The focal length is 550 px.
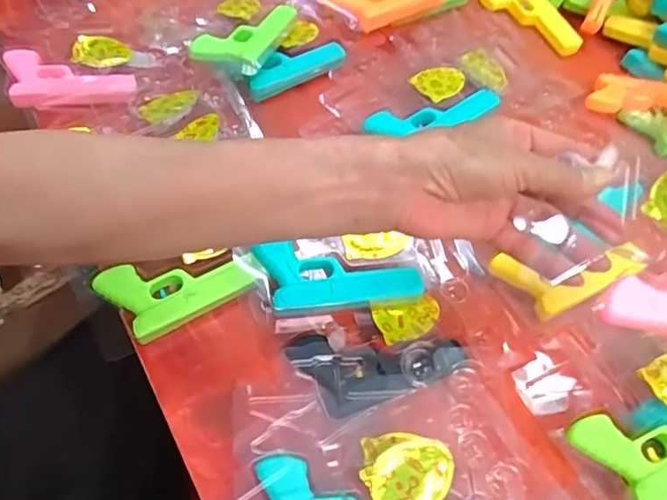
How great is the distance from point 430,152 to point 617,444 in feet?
0.743

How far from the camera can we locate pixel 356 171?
0.994 ft

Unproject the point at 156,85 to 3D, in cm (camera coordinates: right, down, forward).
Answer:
(-16.3, -15.2, 49.6)

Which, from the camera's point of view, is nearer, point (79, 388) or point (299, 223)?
point (299, 223)

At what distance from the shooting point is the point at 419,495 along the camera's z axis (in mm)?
314

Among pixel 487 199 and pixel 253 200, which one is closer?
pixel 253 200

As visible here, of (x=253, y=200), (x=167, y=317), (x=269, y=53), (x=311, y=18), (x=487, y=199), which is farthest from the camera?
(x=311, y=18)

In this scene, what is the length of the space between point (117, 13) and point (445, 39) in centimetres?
34.3

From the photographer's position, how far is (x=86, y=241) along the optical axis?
0.294 meters

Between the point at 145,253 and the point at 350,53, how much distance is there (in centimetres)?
34.1

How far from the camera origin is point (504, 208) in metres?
0.343

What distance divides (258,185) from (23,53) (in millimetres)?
345

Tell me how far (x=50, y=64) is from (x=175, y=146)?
283 mm

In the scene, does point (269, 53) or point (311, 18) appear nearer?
point (269, 53)

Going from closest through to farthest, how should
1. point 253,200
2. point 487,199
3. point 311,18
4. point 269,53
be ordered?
point 253,200 → point 487,199 → point 269,53 → point 311,18

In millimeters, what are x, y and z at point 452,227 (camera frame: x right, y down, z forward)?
(69, -13, 324)

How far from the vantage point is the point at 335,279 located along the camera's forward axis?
0.393 meters

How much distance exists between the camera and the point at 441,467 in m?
0.321

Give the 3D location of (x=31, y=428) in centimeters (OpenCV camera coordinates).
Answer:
(-28.5, 16.9, 49.9)

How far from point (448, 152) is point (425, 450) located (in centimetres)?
17.0

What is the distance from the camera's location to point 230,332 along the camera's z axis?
0.400 meters

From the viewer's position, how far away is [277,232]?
31.8cm

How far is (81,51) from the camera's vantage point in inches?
19.94
